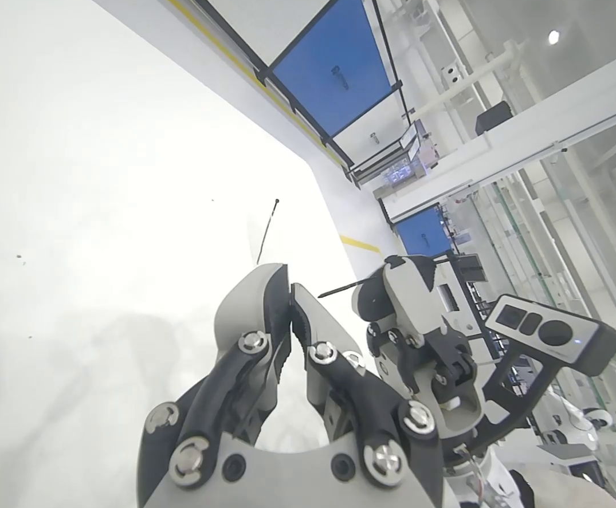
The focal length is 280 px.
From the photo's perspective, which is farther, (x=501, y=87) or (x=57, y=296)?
(x=501, y=87)

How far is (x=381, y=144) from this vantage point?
318.9 cm

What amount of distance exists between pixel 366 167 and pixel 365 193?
413 millimetres

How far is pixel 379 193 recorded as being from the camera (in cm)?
393.4

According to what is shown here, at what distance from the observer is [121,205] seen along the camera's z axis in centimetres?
21.5

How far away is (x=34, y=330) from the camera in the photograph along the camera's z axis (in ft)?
0.44

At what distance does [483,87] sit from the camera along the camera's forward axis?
416.6cm

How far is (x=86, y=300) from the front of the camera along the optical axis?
162 millimetres

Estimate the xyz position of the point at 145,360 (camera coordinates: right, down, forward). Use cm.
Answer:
(-12.1, 7.9, 17.5)

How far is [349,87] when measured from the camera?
2488 millimetres

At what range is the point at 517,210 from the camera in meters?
4.34

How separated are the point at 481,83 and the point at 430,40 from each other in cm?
103.8

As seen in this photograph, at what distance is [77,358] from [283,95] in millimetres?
2724

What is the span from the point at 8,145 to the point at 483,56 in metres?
5.51

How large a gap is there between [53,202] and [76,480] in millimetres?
177

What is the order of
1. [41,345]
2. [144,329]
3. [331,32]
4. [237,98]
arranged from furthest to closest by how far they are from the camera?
[331,32] → [237,98] → [144,329] → [41,345]

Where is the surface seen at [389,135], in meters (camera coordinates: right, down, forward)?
(0.887, -1.290, 3.084)

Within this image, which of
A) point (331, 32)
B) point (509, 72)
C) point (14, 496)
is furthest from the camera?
point (509, 72)

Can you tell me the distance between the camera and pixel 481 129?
3.34m

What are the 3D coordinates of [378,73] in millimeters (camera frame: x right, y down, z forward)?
(586, -1514, 2417)

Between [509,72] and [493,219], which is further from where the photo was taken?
[493,219]

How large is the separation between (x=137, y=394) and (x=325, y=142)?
3.17m

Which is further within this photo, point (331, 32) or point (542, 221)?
point (542, 221)
